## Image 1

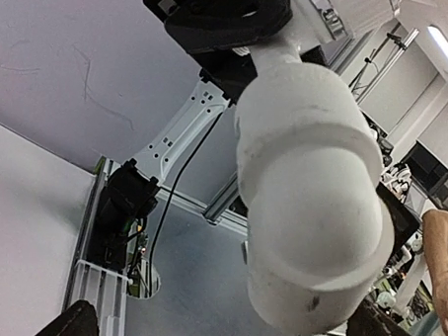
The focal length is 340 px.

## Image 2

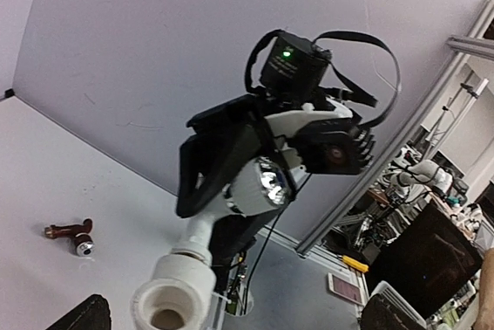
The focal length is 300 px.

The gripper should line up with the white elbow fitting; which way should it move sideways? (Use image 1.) right
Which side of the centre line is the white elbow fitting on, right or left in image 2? left
